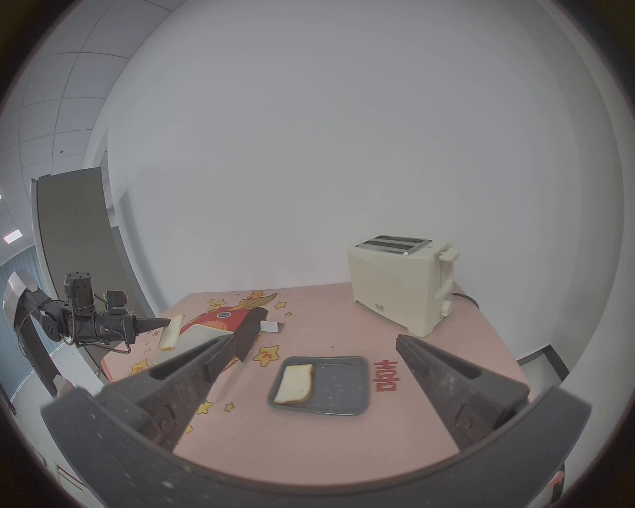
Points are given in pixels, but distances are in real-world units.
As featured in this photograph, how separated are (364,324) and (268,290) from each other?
414 millimetres

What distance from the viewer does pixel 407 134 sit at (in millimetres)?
382

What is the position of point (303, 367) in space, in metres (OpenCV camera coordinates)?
(-0.023, 0.201, 0.271)

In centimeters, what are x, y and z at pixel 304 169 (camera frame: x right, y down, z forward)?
(-3.4, -25.4, 48.6)

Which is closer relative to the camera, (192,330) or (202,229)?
(192,330)

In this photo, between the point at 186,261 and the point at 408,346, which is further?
the point at 186,261

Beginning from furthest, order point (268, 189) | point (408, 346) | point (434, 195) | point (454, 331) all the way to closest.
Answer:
point (268, 189), point (434, 195), point (454, 331), point (408, 346)

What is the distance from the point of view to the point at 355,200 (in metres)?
0.480

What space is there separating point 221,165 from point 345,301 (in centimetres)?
63.6

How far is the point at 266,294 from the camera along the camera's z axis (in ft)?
2.032

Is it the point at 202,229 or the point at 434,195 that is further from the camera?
the point at 202,229

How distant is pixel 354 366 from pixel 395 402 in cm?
9.1

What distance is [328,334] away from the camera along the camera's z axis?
0.360 m

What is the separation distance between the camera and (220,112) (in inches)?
18.56

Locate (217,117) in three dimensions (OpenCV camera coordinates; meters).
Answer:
(-0.368, -0.509, 0.481)

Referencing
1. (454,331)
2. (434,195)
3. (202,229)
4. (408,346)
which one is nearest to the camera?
(408,346)

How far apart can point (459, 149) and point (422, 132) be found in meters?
0.120

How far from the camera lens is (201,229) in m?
0.658

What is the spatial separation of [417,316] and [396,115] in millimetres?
507

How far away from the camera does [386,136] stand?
0.401 meters

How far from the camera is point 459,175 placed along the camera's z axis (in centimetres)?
37.5

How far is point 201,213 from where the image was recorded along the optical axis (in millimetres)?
632

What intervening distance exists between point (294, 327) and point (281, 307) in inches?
4.62
